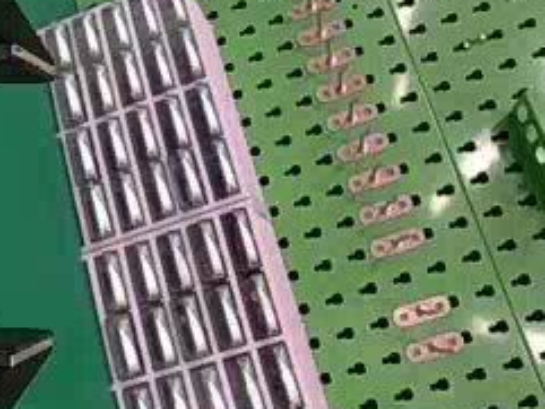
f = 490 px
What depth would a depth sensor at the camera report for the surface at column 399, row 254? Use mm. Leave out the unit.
695

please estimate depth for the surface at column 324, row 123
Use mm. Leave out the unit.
746

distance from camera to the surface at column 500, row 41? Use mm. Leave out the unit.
726

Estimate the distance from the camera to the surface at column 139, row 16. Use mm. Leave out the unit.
653

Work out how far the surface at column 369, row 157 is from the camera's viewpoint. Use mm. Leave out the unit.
726

